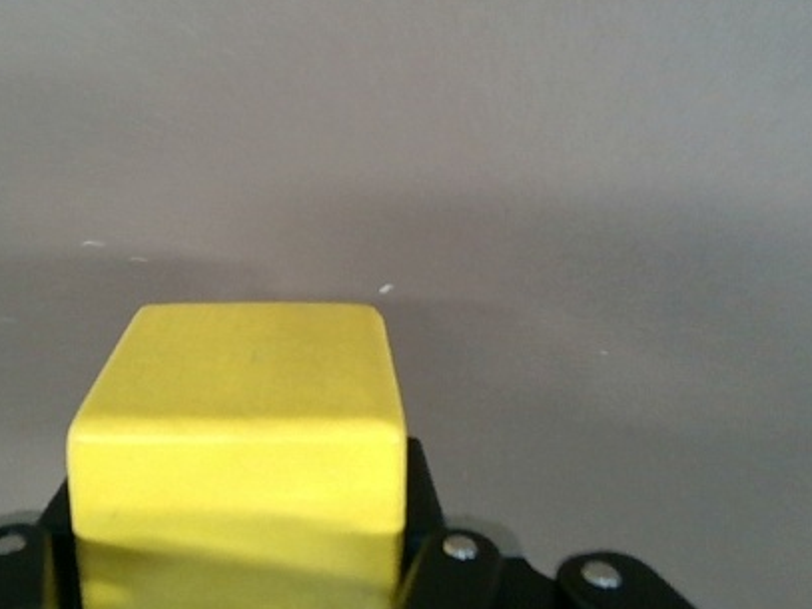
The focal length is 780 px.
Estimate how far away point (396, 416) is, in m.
0.119
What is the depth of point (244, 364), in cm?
13.7
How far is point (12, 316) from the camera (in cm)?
21.3
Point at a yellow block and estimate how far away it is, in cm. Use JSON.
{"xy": [238, 434], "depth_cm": 11.4}
